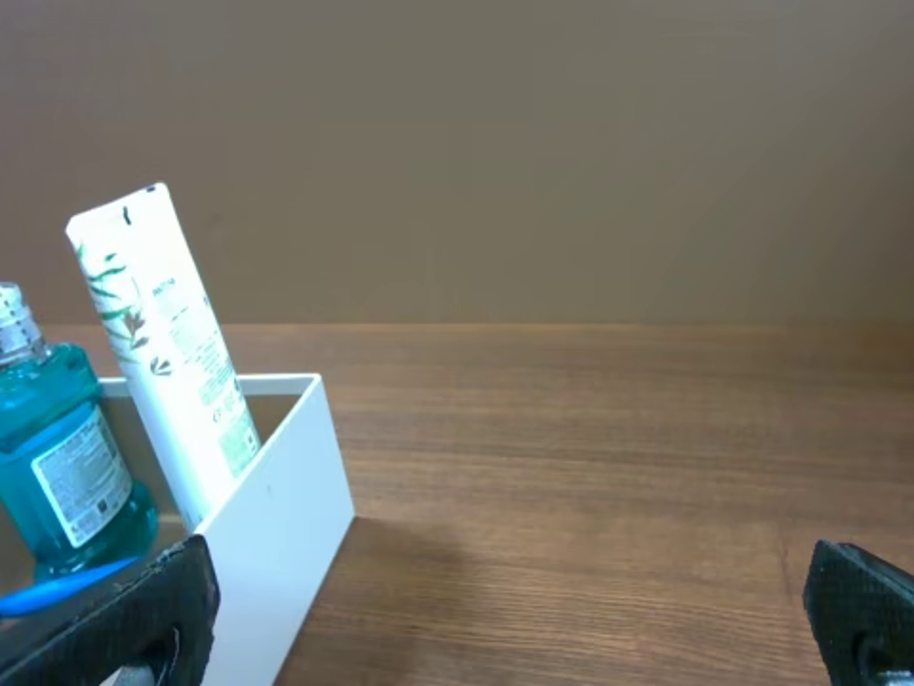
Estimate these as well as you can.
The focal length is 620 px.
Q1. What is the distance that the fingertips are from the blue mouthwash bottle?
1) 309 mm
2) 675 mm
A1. 1

